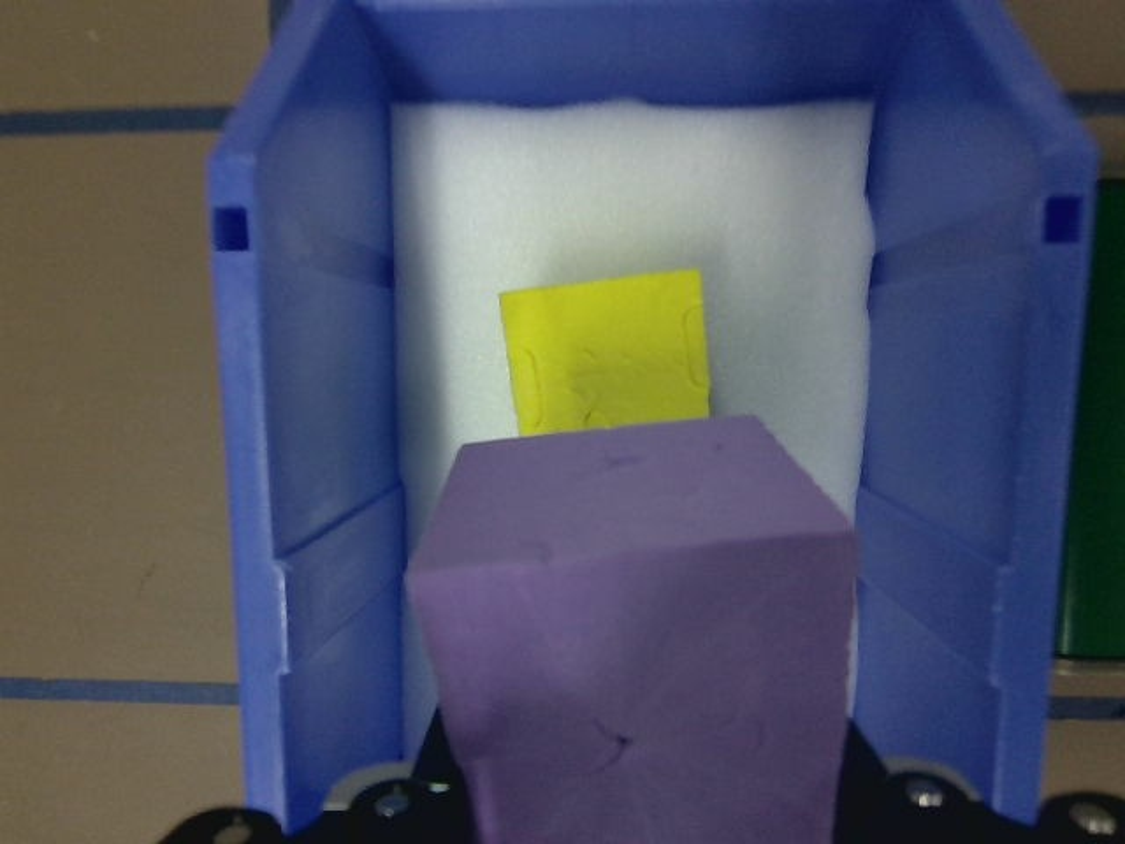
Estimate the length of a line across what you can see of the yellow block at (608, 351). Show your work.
Real span ≈ 5.8 cm
Edge pixels: (510, 362), (706, 342)
Span in pixels = √((706 − 510)² + (362 − 342)²) = 197 px
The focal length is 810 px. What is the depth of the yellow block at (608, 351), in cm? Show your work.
Distance = focal length × real span ÷ span in pixels = 810 × 5.8 ÷ 197 = 23.8 cm
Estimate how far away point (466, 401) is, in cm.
30.5
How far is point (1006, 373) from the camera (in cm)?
19.9
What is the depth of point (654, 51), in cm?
26.9
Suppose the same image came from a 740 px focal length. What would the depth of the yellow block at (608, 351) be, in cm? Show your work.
Distance = focal length × real span ÷ span in pixels = 740 × 5.8 ÷ 197 = 21.8 cm
